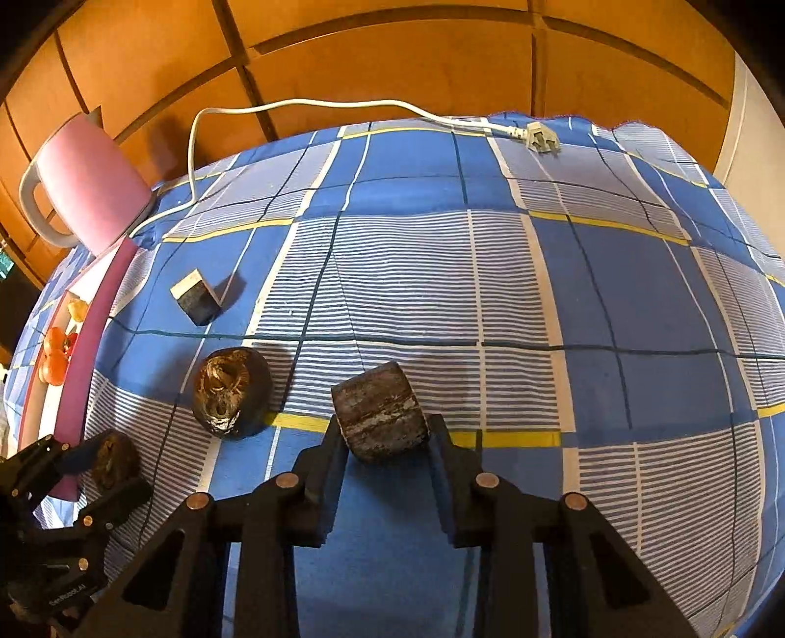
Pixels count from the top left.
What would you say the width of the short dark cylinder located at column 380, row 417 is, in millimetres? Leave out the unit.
28
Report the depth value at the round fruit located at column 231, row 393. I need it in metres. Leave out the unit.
0.124
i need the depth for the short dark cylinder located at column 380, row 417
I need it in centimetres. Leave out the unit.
10.0
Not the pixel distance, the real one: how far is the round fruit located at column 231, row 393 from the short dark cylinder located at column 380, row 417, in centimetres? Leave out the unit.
7.4
